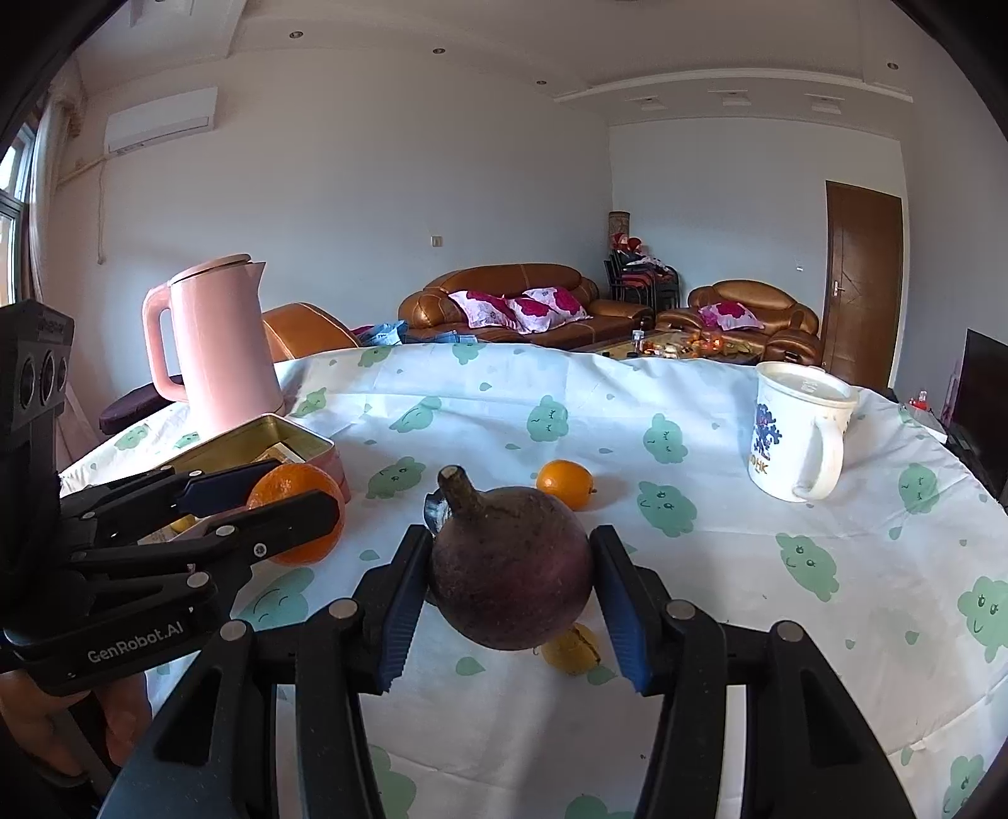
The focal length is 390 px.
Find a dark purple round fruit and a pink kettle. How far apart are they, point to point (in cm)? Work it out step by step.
Dark purple round fruit: pixel (512, 555), depth ≈ 9.2 cm
Pink kettle: pixel (222, 345), depth ≈ 36.1 cm
Offset across the image ≈ 37.0 cm
Depth offset = 36.1 − 9.2 = 26.9 cm
Distance = √(offset across the image² + depth offset²) = √(37.0² + 26.9²) = 45.7 cm
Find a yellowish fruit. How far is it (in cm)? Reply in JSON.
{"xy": [572, 652], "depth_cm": 15.1}
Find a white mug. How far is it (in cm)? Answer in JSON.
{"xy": [803, 407], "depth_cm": 22.2}
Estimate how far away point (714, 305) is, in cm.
299.9
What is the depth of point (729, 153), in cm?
277.9
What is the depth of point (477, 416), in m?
0.413
